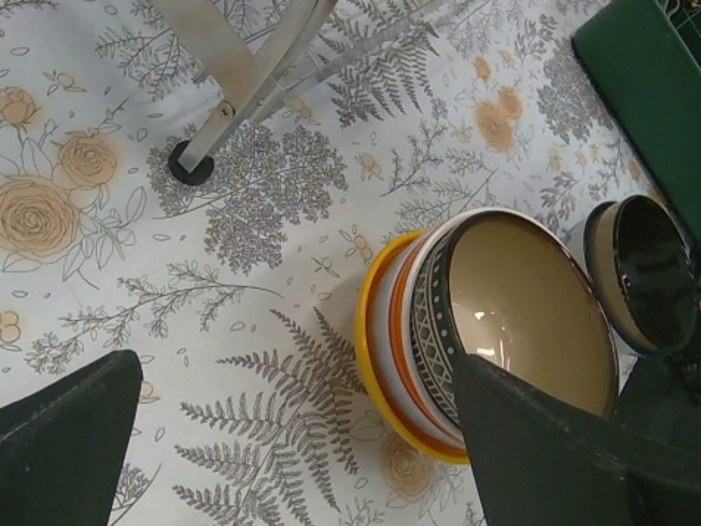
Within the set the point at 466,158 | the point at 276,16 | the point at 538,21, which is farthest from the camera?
the point at 538,21

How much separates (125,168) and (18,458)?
0.226 m

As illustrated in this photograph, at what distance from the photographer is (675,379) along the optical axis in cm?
54.0

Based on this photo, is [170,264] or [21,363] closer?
[21,363]

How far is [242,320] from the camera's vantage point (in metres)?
0.297

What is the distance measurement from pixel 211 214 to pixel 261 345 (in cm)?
7.5

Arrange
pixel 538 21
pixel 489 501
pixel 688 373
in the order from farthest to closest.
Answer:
pixel 538 21 → pixel 688 373 → pixel 489 501

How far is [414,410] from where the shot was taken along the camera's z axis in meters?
0.268

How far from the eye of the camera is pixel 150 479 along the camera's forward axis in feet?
0.803

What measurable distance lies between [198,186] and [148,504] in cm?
16.1

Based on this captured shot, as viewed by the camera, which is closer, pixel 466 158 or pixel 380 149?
pixel 380 149

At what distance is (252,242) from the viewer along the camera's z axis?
31.6cm

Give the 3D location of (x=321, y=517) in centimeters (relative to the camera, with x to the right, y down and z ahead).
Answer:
(-1.5, 13.1, 28.9)

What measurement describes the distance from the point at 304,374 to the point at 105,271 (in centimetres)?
11.6

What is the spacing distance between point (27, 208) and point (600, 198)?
0.488 metres

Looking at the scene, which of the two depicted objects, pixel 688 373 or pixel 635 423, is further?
pixel 688 373

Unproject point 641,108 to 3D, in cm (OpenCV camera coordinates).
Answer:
(28.7, -15.2, 60.3)

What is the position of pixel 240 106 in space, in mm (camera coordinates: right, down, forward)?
(-47, -67, 249)

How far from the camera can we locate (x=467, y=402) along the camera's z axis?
5.55 inches

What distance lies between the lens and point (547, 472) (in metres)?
0.095

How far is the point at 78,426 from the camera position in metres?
0.105

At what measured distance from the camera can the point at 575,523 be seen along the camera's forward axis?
0.086m

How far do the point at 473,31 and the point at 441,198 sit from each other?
0.185 meters
